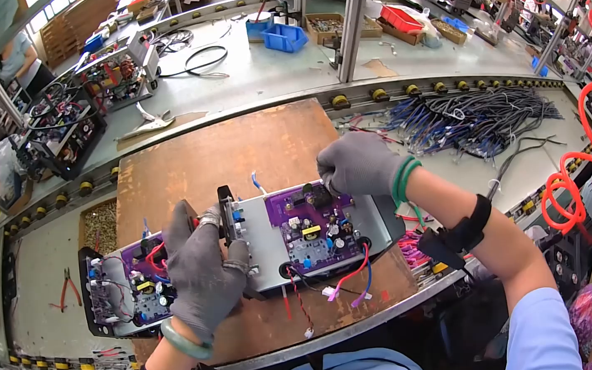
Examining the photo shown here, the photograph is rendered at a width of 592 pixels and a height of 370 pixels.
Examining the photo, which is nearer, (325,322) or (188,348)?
(188,348)

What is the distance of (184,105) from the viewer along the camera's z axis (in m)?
0.722

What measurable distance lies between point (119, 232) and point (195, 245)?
1.431 ft

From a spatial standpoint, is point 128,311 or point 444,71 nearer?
point 128,311

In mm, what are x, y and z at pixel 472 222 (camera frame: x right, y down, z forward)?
(196, 39, 231)

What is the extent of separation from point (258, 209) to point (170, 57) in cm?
91.7

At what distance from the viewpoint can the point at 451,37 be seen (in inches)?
38.76

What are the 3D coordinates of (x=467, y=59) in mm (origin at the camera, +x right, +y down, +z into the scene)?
(851, -652, 951)

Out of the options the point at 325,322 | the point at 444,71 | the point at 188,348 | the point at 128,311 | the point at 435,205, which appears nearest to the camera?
the point at 188,348

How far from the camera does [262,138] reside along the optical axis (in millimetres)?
645

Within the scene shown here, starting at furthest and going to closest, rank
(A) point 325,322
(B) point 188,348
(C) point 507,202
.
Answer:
(C) point 507,202, (A) point 325,322, (B) point 188,348

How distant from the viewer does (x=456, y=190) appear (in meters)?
0.246

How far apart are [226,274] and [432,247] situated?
251 millimetres

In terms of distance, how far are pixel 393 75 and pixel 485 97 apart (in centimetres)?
46.6

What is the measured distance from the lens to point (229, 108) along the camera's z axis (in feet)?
2.303

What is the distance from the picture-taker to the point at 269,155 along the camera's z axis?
61.9 cm

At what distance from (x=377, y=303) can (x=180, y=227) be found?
37.8cm

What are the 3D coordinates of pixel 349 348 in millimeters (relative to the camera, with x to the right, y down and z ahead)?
(242, 756, 984)

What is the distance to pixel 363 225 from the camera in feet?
1.288

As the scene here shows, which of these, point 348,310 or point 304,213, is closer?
point 304,213

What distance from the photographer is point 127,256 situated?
345 mm

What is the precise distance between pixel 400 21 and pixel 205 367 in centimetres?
128.1

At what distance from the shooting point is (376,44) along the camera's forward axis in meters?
0.902
